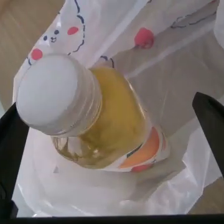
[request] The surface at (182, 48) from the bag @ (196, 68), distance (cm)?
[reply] 3
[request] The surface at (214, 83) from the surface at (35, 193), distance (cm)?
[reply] 21
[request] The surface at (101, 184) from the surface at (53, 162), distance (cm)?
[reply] 6
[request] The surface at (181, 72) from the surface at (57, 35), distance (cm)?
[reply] 14
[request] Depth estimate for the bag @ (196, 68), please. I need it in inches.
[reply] 9
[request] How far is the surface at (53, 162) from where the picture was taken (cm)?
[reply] 23
